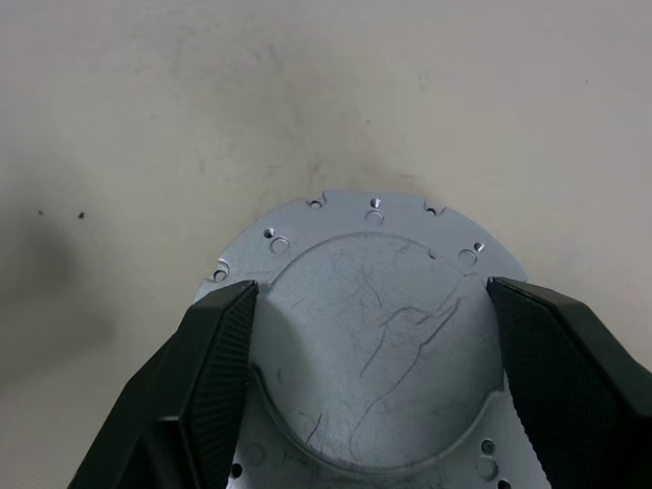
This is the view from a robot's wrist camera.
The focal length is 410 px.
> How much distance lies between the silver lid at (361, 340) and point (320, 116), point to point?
The distance is about 98 millimeters.
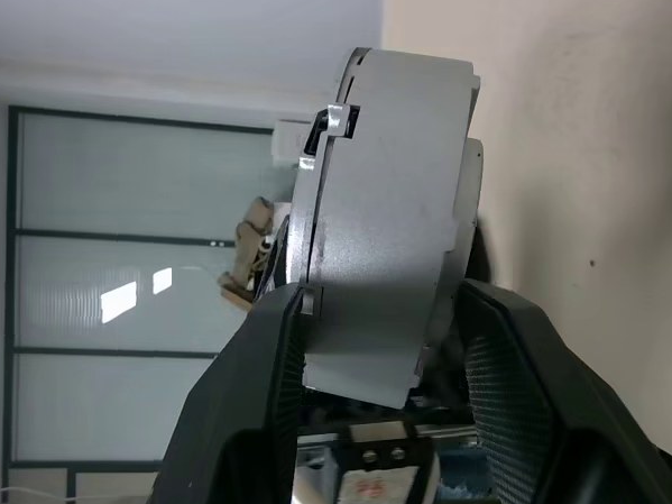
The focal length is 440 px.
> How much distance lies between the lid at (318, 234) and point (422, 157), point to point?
The distance is about 26 millimeters.
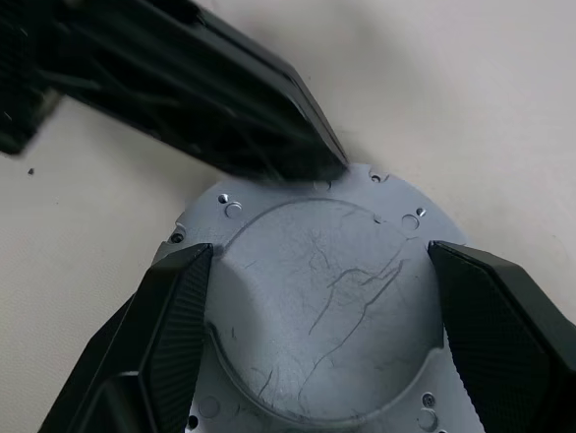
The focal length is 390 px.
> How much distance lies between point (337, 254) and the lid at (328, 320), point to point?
The distance is about 16 millimeters.
